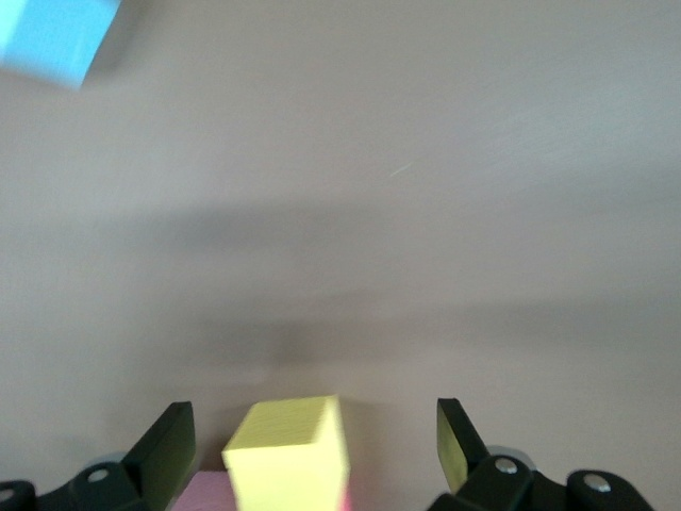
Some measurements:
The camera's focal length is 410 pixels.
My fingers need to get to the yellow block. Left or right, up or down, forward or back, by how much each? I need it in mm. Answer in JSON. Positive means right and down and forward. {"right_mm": -23, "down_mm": 69, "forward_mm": 73}
